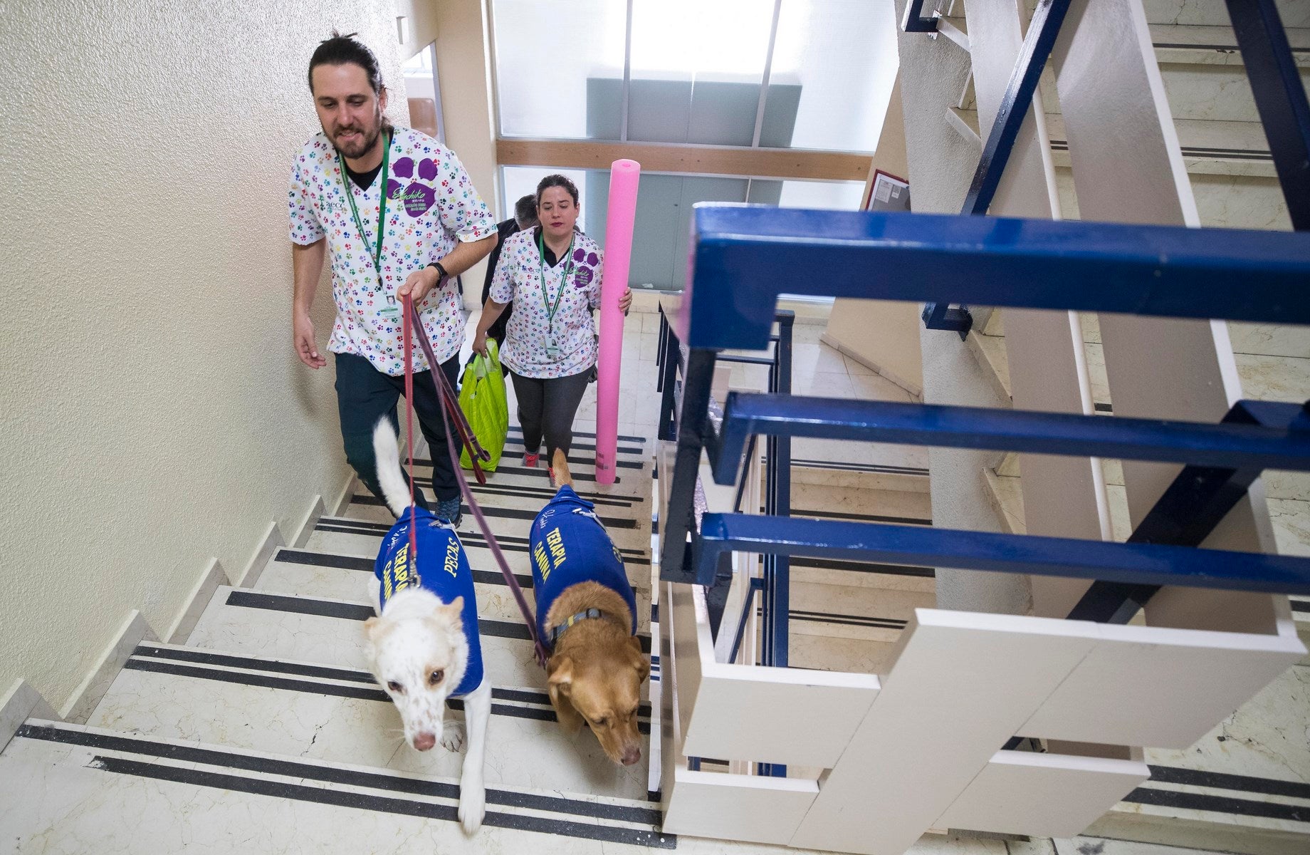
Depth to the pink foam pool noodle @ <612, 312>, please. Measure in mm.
2427 millimeters
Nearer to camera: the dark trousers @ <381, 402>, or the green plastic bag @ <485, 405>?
The dark trousers
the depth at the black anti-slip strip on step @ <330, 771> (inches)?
59.5 inches
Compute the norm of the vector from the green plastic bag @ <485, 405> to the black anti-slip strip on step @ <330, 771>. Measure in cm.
138.5 centimeters
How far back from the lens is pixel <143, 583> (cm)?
174.4 centimeters
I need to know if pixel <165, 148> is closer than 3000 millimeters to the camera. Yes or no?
Yes
